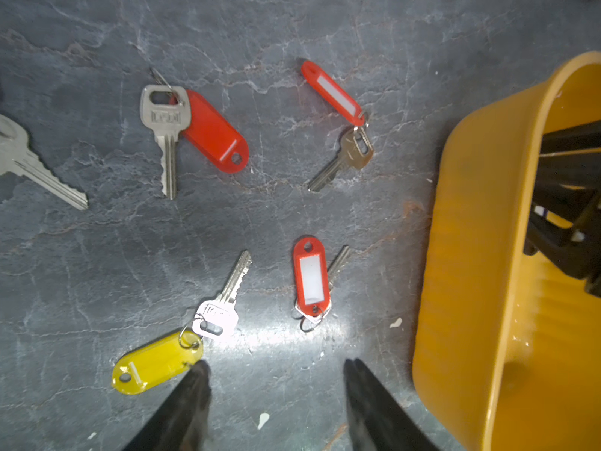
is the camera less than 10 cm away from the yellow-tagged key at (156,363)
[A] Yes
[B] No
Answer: [B]
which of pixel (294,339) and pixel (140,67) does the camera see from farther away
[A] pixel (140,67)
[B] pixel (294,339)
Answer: [B]
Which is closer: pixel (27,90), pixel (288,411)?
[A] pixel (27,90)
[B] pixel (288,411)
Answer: [A]
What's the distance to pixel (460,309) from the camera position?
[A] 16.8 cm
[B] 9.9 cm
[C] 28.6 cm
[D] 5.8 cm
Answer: [A]
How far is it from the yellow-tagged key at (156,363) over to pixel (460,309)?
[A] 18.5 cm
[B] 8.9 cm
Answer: [A]
